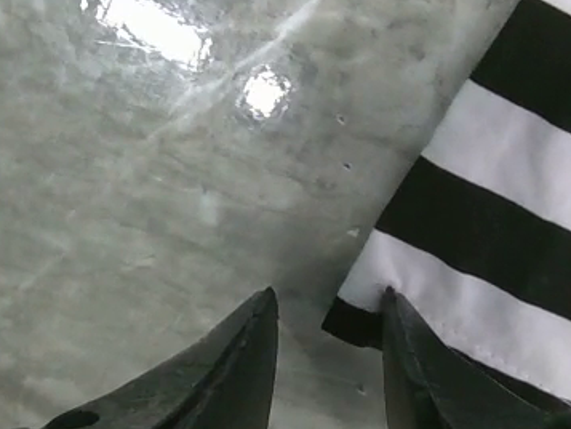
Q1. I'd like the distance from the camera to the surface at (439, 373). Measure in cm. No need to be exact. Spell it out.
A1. Nine centimetres.

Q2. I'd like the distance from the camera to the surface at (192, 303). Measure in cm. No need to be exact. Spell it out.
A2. Sixteen centimetres.

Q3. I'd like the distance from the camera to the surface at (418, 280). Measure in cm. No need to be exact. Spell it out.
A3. Fifteen centimetres.

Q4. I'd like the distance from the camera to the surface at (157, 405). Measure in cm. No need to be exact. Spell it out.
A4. Eight centimetres.

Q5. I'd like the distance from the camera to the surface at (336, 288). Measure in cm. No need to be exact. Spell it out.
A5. Fifteen centimetres.

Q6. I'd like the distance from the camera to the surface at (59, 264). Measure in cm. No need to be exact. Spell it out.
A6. Seventeen centimetres.

